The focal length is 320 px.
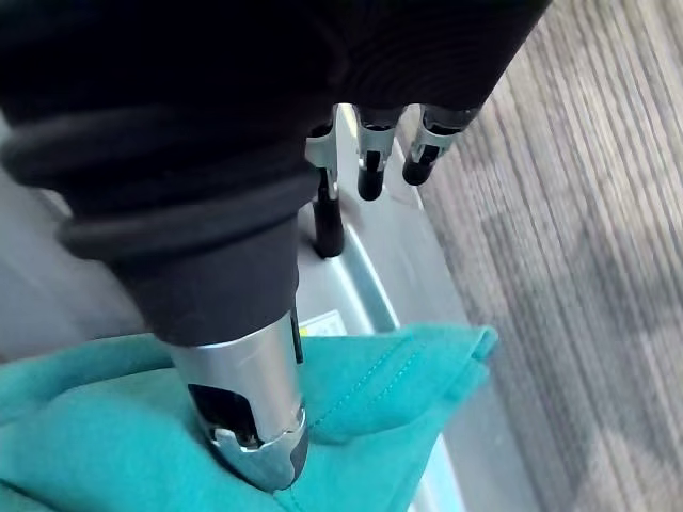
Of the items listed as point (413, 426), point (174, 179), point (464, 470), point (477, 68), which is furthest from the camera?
point (464, 470)

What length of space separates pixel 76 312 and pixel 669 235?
0.373 meters

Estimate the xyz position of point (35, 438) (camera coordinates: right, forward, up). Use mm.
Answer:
(-61, 65, -36)

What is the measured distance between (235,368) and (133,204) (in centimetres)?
3.2

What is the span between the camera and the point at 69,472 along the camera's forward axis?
0.207ft

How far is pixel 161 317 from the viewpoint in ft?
0.177

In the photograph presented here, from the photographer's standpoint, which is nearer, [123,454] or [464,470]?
[123,454]

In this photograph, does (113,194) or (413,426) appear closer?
(113,194)

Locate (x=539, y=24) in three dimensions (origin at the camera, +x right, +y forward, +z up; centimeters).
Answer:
(17.5, 26.7, 20.4)

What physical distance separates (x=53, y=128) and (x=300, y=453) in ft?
0.251

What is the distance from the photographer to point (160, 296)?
52 mm

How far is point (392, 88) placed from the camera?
67 mm

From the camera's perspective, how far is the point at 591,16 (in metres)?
0.249

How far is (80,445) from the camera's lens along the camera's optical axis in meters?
0.065

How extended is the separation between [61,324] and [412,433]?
99 mm

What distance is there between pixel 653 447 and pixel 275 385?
38.3 centimetres

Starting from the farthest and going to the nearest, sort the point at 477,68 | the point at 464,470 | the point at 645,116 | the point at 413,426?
the point at 645,116
the point at 464,470
the point at 413,426
the point at 477,68

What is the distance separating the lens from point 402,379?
0.097 m

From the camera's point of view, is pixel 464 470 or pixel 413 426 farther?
pixel 464 470

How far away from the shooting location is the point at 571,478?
303 mm

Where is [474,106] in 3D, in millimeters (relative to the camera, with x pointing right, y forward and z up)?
(37, 83, 41)

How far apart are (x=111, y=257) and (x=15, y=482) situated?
5.5 centimetres

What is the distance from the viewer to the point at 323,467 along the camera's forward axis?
88mm
